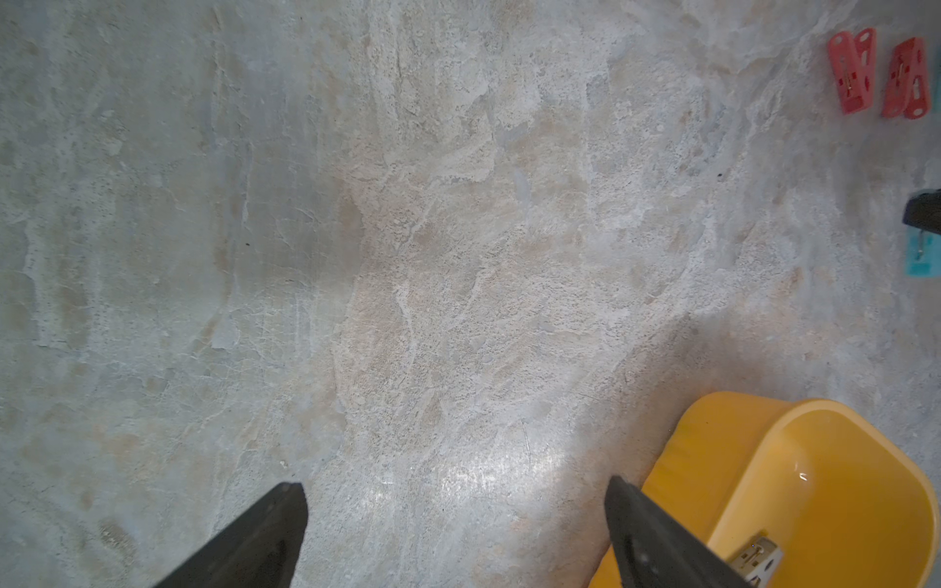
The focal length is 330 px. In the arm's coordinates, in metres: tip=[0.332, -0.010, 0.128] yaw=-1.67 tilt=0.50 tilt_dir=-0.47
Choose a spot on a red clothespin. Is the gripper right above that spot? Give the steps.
Red clothespin: at (851, 52)
Going straight down, the gripper lands at: (425, 385)
Offset right in the picture ~ 0.320 m
Offset up in the picture ~ 0.227 m
Picture right, in the arm's axes = (cos(yaw), sin(yaw)) = (cos(-1.67), sin(-1.67)) = (-0.099, -0.995)
Picture up, in the arm's axes = (-sin(yaw), cos(yaw)) = (0.995, -0.099)
Move = offset right * picture right + offset up * picture up = 0.320 * (-0.099, -0.995) + 0.227 * (0.995, -0.099) = (0.194, -0.341) m
New position = tip + move = (0.332, -0.010) + (0.194, -0.341) = (0.526, -0.351) m
Distance to move = sqrt(0.194**2 + (-0.341)**2) = 0.392 m
Lined up (within 0.02 m)? 0.392 >= 0.02, so no
